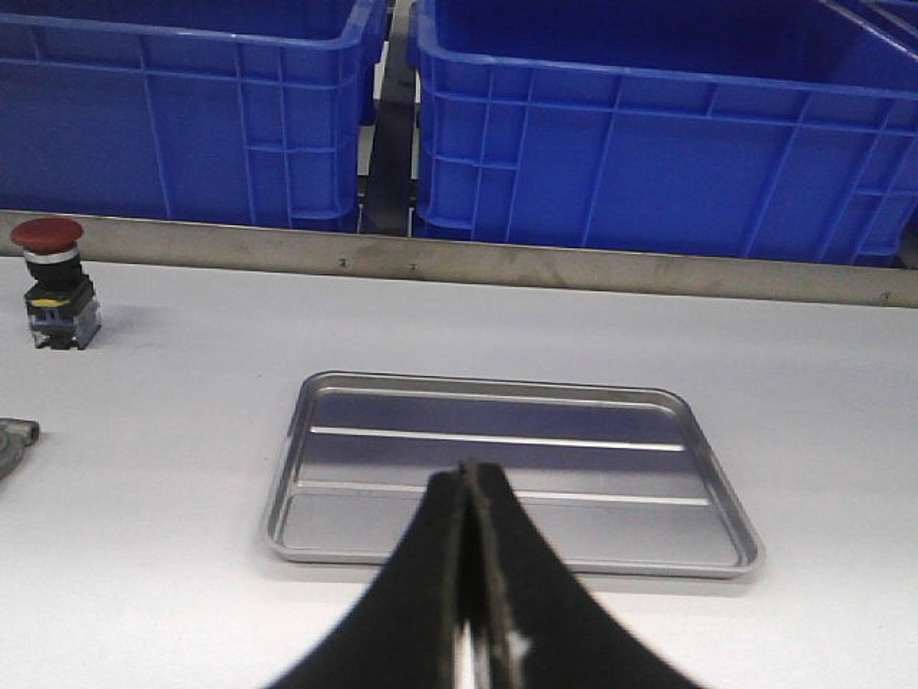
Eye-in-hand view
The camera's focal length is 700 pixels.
What's the forward offset of the tray at (613,470) from the fingertips along the tool axis, in millimetres?
Answer: 242 mm
What lateral offset separates the tray at (613,470) from the gripper's fingertips, in millimetres?
Answer: right 83 mm
